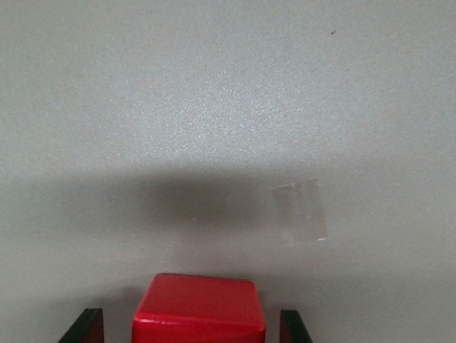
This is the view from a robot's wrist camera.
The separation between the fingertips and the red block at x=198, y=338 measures 0.029 meters.
